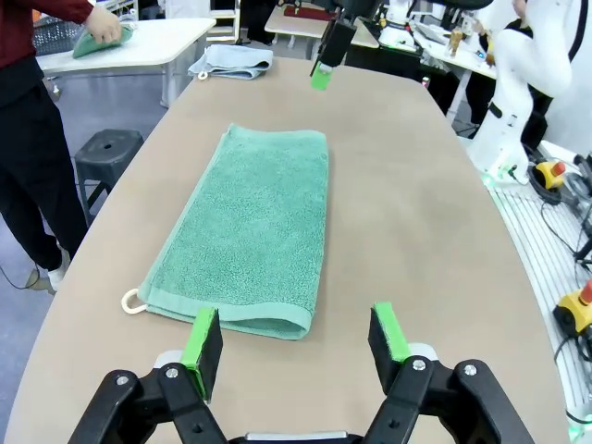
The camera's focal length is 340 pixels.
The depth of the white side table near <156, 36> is 97.5cm.
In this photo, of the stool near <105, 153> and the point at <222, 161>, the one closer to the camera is the point at <222, 161>.
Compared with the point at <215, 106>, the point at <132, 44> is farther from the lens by 29.7cm.
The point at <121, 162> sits 121.2cm from the camera.
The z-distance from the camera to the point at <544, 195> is 79.9cm.
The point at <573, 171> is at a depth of 82.4cm.
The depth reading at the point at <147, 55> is 82.9cm.
